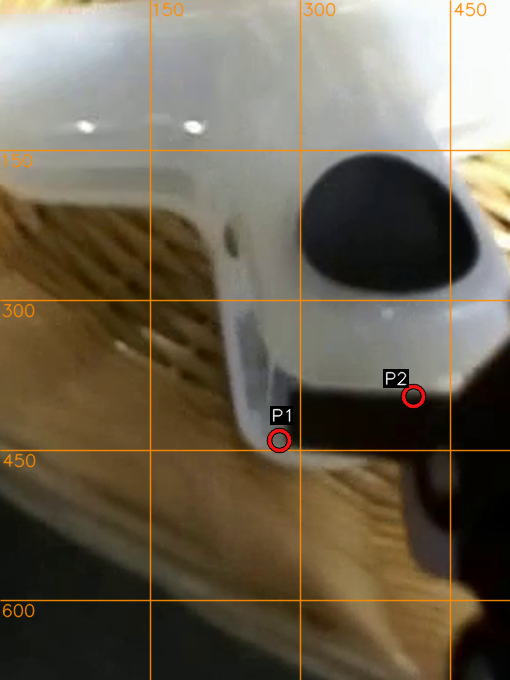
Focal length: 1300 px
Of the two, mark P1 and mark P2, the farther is mark P1.
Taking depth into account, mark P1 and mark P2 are 3.6 centimetres apart.
